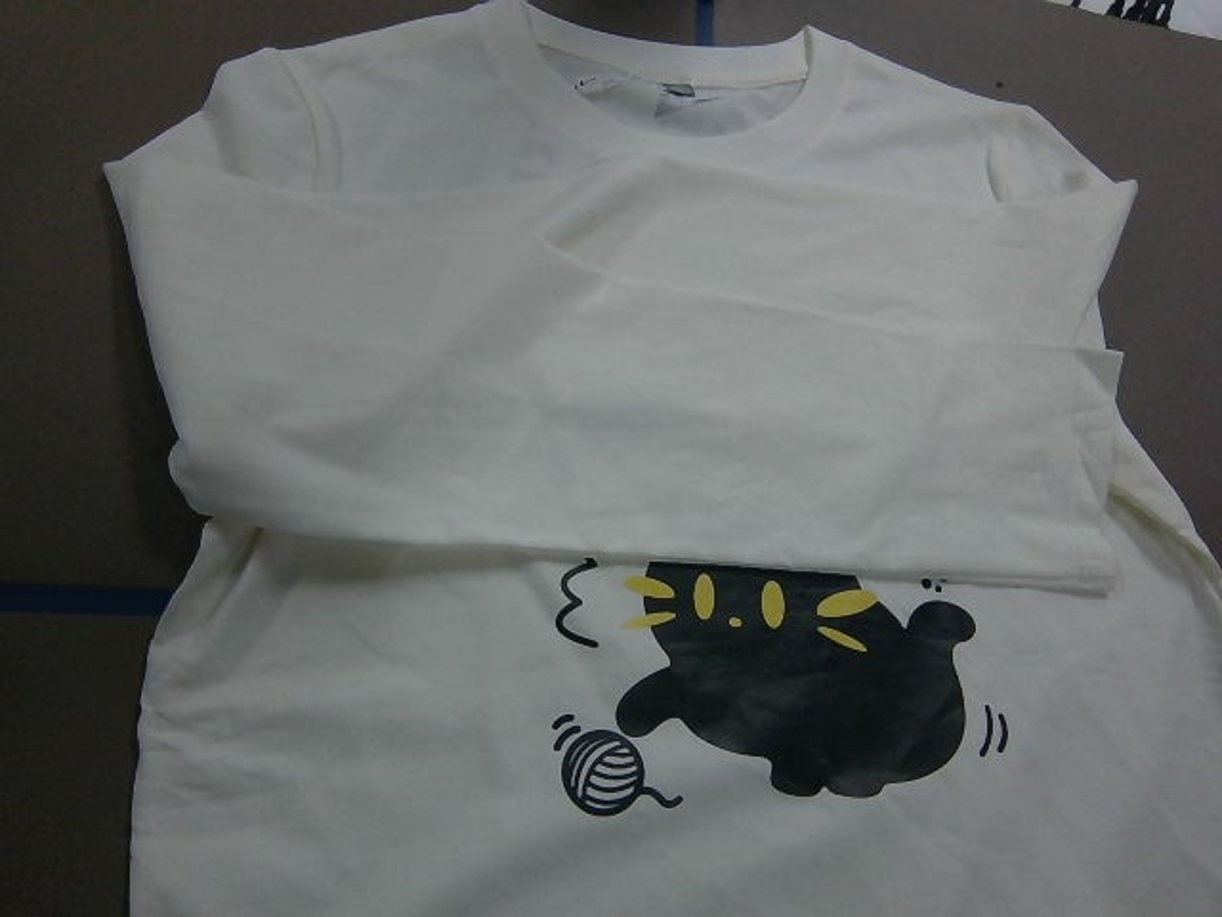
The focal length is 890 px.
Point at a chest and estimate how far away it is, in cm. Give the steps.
Pixel: (571, 381)
Edge pixels: (172, 458), (1150, 458)
Size in pixels = 1150 - 172 = 978 px
Actual size ≈ 45.3 cm
Distance from the camera = focal length * actual size / size in pixels = 890 * 45.3 / 978 = 41.2 cm
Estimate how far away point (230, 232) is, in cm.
37.8
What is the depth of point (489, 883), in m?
0.312
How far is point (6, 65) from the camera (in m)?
0.381
